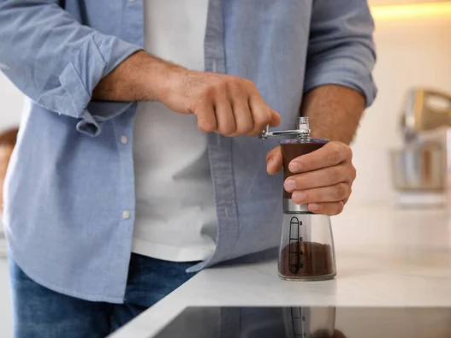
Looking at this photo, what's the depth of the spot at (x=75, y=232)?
I'd estimate 133.2 centimetres.
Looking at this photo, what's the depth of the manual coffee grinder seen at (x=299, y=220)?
I'd estimate 116.2 centimetres.
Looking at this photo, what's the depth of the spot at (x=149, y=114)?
I'd estimate 132.8 centimetres.
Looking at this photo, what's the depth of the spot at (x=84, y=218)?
I'd estimate 133.1 centimetres.
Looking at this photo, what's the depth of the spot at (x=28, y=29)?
I'd estimate 127.9 centimetres.
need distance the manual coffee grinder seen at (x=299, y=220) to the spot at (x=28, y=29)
Straight line: 42.1 centimetres.
